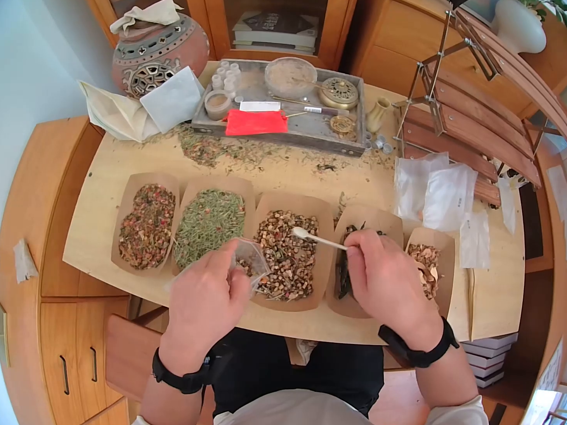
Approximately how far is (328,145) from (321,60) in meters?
0.415

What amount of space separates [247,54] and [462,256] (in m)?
0.793

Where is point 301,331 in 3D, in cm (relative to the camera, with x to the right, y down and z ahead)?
(2.8, 18.3, 33.6)

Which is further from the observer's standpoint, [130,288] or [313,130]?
[313,130]

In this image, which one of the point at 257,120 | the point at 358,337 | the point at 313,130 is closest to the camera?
the point at 358,337

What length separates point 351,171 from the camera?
1.360 feet

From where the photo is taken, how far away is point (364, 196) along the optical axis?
403mm

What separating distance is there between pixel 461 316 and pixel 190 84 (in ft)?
2.225

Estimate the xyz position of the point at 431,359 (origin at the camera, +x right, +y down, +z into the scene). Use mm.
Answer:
(175, 170, 200)

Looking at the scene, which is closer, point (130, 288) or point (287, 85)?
point (130, 288)

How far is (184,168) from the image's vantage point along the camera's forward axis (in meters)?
0.398

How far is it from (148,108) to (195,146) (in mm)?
120

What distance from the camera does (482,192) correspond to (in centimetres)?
37.8

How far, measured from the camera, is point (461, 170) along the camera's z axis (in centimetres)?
34.6

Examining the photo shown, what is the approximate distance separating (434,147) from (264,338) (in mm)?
610

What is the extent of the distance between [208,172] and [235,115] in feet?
0.359

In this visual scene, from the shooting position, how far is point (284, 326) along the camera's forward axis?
337 millimetres

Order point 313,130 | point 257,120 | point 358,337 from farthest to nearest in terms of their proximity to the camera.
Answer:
point 313,130
point 257,120
point 358,337

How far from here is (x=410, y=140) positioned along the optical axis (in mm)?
403

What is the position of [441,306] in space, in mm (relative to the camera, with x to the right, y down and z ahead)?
(278, 164, 328)

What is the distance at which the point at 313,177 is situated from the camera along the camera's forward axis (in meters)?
0.407

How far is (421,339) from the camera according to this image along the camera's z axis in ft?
0.672
